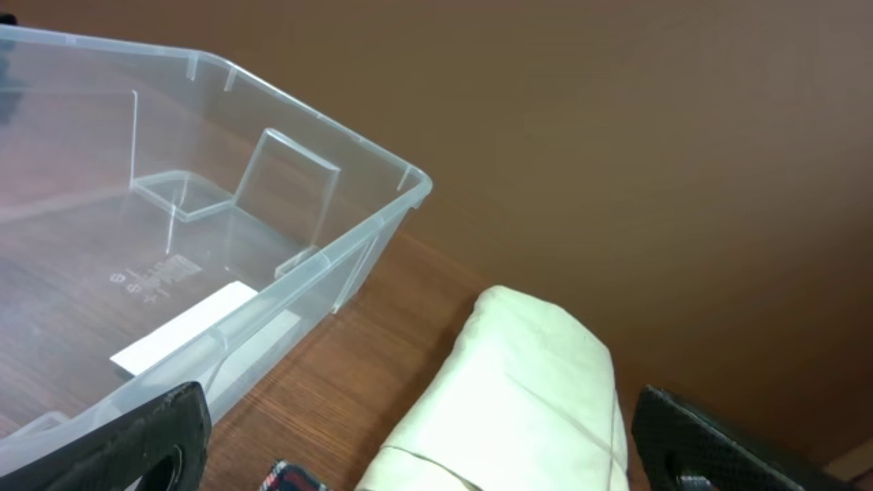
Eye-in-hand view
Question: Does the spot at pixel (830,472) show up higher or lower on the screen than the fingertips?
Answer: lower

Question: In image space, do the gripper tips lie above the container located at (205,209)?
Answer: no

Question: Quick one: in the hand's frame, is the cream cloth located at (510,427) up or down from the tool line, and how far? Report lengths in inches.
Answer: down by 7.5 in

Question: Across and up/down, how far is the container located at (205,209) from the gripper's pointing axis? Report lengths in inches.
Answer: left by 9.0 in / down by 3.2 in

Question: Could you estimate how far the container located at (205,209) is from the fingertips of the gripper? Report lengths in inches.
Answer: 16.5 in

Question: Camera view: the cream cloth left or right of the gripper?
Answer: right

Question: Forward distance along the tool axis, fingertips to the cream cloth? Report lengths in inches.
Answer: 6.7 in

